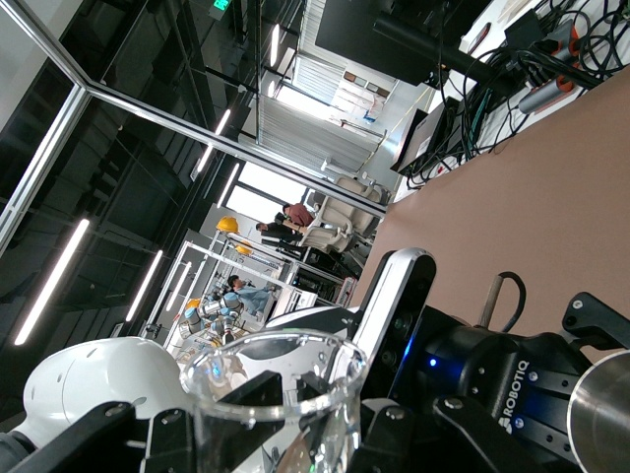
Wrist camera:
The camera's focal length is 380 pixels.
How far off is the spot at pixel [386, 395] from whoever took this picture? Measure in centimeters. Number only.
18.6

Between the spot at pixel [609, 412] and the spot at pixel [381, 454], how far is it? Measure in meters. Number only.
0.109

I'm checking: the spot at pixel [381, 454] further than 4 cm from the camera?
yep

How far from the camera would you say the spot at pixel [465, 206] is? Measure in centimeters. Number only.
78.6

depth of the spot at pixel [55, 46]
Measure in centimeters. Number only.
106.4

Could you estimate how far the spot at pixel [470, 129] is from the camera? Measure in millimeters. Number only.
865

